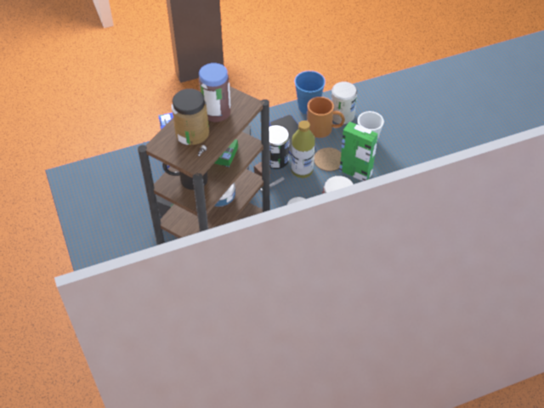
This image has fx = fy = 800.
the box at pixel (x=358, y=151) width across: 0.09 m
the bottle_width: 0.06 m
